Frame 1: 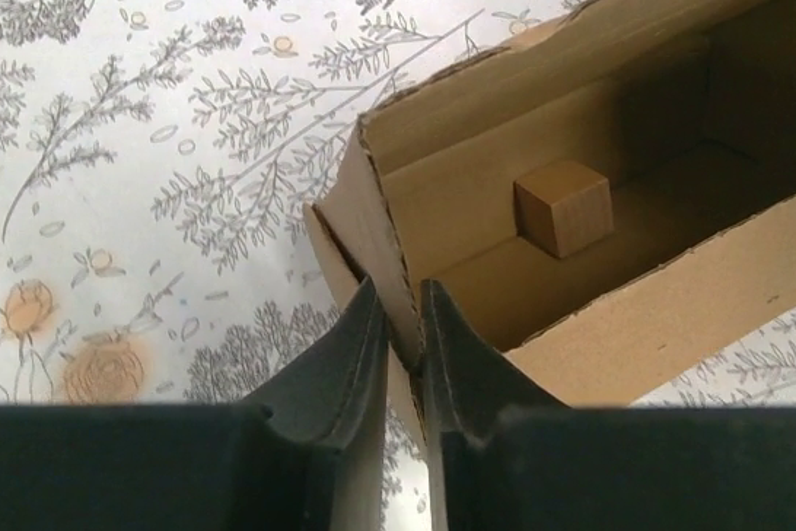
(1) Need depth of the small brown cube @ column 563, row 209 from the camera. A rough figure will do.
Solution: Approximately 23cm.
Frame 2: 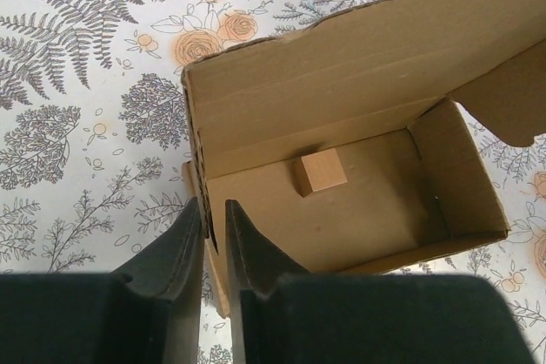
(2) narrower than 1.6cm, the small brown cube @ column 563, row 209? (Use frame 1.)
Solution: No.
